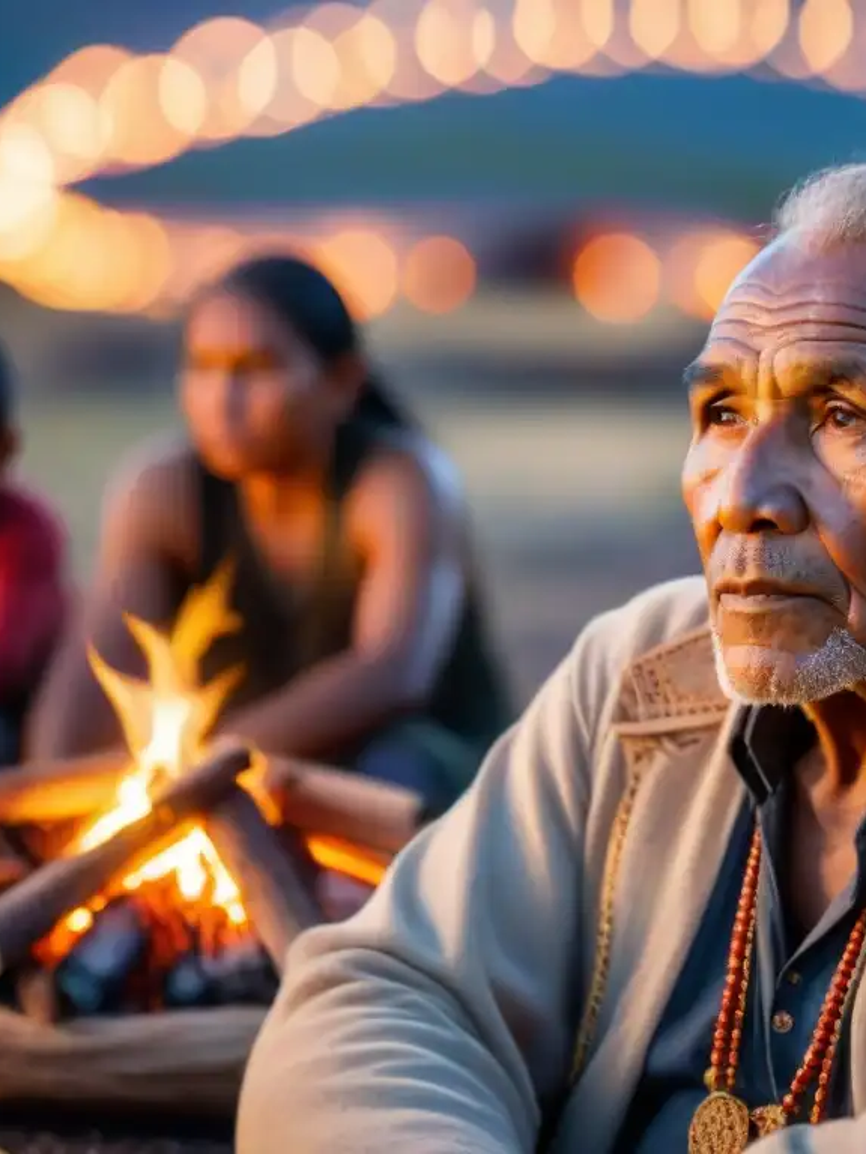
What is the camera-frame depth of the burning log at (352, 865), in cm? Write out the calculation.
Opposite edges: (304, 840), (386, 871)
Physical span across the line of sight ≈ 14.7 cm
Span in the image = √((386 − 304)² + (871 − 840)²) = 88 px
Focal length ≈ 2320 px
Depth = focal length × physical span / span in the image = 2320 × 14.7 / 88 = 387.5 cm
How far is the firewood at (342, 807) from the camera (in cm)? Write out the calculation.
Opposite edges: (261, 780), (422, 824)
Physical span across the line of sight ≈ 27.5 cm
Span in the image = √((422 − 261)² + (824 − 780)²) = 167 px
Depth = focal length × physical span / span in the image = 2320 × 27.5 / 167 = 382.0 cm
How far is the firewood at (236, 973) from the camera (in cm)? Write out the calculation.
Opposite edges: (204, 975), (279, 975)
Physical span across the line of sight ≈ 12.1 cm
Span in the image = 279 − 204 = 75 px
Depth = focal length × physical span / span in the image = 2320 × 12.1 / 75 = 374.3 cm
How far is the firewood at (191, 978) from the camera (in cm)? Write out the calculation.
Opposite edges: (188, 954), (188, 1007)
Physical span across the line of sight ≈ 8.7 cm
Span in the image = 1007 − 954 = 53 px
Depth = focal length × physical span / span in the image = 2320 × 8.7 / 53 = 380.8 cm
